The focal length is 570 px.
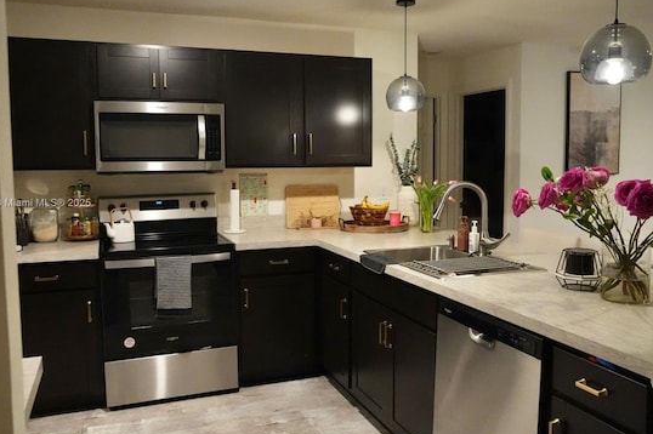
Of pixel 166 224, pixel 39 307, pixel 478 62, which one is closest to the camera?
pixel 39 307

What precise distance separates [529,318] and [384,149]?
2755 millimetres

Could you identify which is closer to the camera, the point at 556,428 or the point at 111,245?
the point at 556,428

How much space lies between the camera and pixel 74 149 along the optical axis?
334 centimetres

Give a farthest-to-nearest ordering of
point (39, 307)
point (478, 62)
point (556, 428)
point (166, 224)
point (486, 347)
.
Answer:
point (478, 62) > point (166, 224) > point (39, 307) > point (486, 347) > point (556, 428)

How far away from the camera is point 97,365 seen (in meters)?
3.23

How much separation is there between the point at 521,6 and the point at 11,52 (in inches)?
123

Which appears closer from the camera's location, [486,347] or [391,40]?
[486,347]

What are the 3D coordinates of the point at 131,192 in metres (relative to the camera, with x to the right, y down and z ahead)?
(-1.29, -0.16, 3.77)

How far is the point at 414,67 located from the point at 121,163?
2353 millimetres

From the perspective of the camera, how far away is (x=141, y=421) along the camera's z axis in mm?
3142

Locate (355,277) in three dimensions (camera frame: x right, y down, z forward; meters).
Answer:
(0.16, 0.33, 3.13)

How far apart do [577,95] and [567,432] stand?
13.7 ft

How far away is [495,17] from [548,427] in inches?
121

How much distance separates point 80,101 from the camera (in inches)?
131

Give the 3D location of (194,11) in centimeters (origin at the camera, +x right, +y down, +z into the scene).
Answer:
(-87, -136, 373)

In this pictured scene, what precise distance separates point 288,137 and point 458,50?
2272mm

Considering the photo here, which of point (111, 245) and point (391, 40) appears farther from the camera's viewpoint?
point (391, 40)

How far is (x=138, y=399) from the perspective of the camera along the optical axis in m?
3.30

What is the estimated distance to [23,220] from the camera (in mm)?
3414

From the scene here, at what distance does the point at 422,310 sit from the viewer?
2.47m

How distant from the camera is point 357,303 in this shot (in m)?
3.12

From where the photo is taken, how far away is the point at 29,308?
308cm
